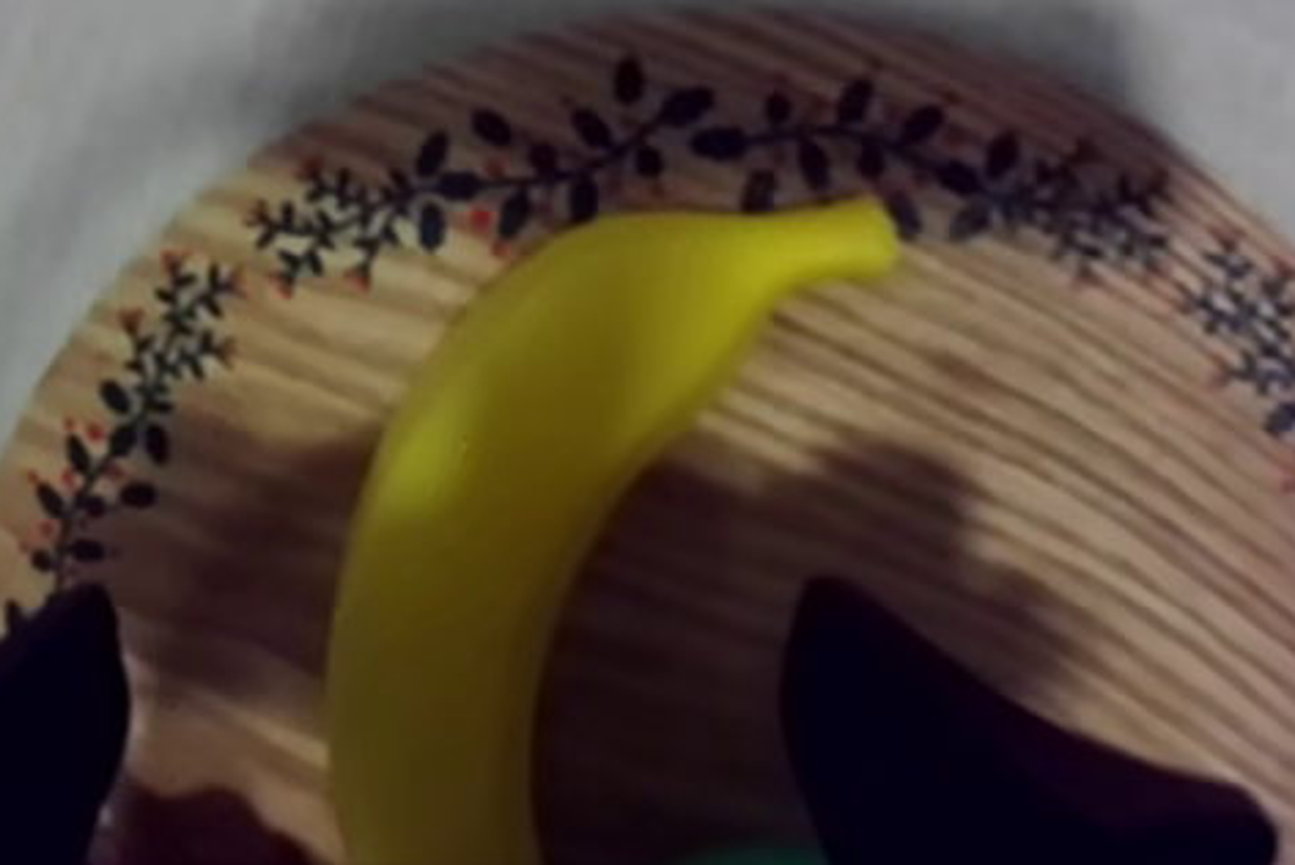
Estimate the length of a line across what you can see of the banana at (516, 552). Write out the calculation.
True size ≈ 10.7 cm
Endpoints: (345, 846), (714, 215)
Size in pixels = √((714 - 345)² + (846 - 215)²) = 731 px
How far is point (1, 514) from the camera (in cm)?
19.0
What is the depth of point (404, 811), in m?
0.146
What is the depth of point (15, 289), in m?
0.198
